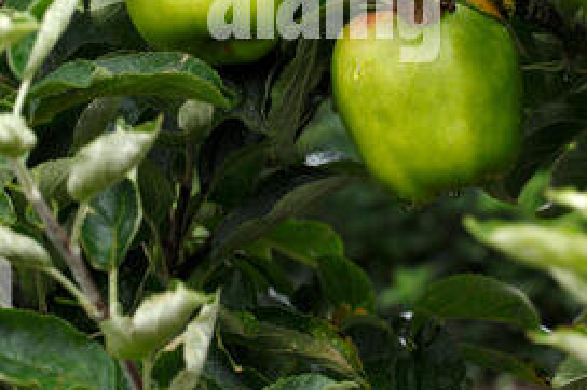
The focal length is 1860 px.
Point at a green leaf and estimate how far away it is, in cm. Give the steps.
Position in the image: (130, 80)
Edge pixels: (33, 87), (219, 76)
Apparent size = sqrt((219 - 33)**2 + (87 - 76)**2) = 186 px
Actual size ~ 7.2 cm
Distance = focal length * actual size / apparent size = 1860 * 7.2 / 186 = 72.0 cm
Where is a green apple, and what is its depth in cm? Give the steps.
Position in the image: (430, 102)
Edge pixels: (333, 57), (519, 143)
Apparent size = sqrt((519 - 333)**2 + (143 - 57)**2) = 205 px
Actual size ~ 8.4 cm
Distance = focal length * actual size / apparent size = 1860 * 8.4 / 205 = 76.2 cm
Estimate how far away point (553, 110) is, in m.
0.96
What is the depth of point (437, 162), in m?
0.77
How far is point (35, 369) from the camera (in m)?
0.67
